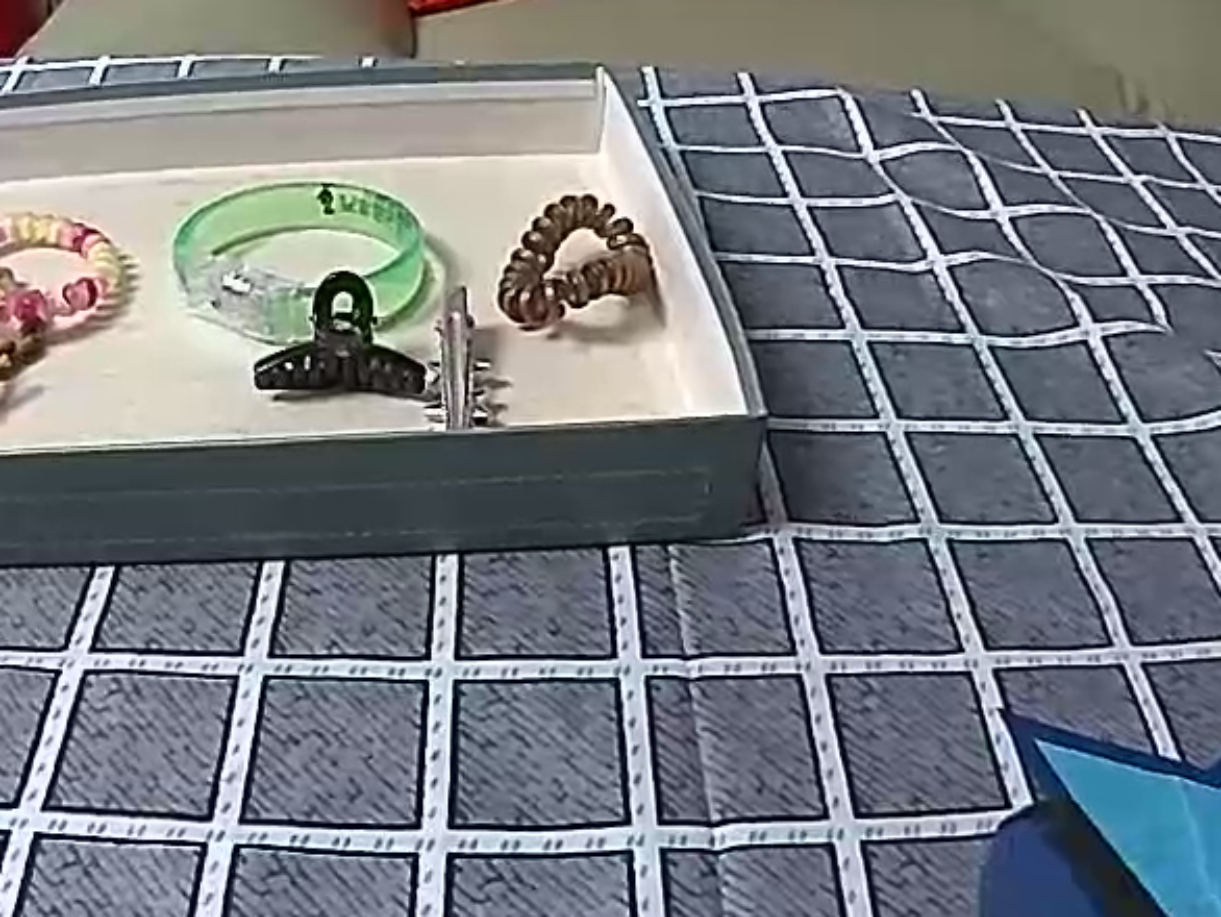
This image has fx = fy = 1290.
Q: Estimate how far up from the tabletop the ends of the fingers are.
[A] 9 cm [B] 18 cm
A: A
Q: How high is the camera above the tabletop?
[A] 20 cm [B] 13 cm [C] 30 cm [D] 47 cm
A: A
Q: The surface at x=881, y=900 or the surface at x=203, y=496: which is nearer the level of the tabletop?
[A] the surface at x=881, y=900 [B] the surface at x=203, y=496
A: A
